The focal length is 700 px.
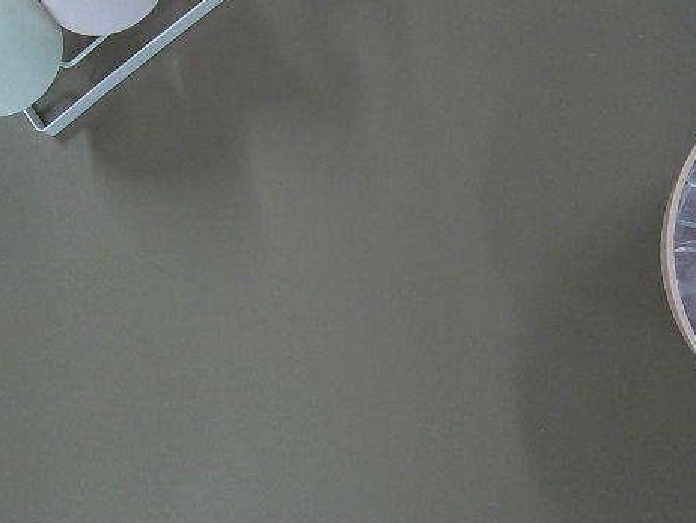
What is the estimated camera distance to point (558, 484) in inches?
17.30

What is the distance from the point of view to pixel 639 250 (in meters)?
0.436

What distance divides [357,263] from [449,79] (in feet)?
0.439

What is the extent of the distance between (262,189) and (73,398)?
0.643ft

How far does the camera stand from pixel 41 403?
48.8cm

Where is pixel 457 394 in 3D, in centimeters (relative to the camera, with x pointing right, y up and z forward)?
(7.0, -8.5, 44.9)

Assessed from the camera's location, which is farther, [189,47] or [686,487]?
[189,47]

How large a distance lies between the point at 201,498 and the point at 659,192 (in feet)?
1.168

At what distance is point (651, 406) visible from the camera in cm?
43.3

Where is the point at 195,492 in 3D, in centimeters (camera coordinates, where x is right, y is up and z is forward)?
(-10.3, -15.5, 47.1)

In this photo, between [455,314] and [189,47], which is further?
[189,47]

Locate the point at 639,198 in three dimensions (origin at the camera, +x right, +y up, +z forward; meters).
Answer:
(0.181, 0.039, 0.437)

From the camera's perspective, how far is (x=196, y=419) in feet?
1.550

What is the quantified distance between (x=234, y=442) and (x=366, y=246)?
0.158 metres

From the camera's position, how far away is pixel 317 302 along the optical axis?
18.24 inches

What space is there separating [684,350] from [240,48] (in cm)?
34.6

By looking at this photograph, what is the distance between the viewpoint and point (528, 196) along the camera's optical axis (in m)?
0.446

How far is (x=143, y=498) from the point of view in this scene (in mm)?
476

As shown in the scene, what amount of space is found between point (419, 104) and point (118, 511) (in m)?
0.341

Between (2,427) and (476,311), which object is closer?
(476,311)

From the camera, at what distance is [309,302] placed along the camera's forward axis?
46.4 cm
